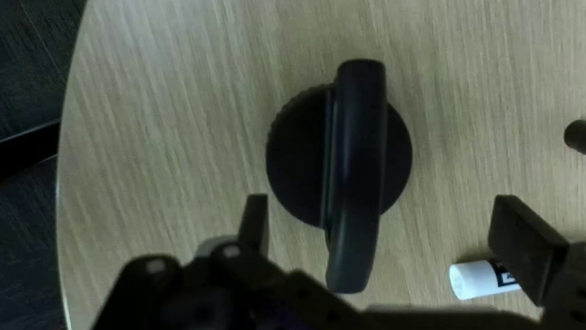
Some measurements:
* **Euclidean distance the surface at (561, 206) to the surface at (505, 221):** 4 inches.
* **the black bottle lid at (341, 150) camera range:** 6 inches.
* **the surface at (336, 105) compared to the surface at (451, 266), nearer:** The surface at (336, 105).
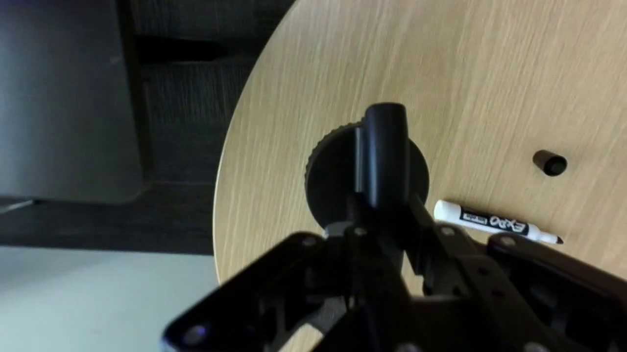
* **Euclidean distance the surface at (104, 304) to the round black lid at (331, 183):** 39 inches.
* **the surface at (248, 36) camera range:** 40 inches.
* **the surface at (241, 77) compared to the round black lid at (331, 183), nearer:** The round black lid at (331, 183).
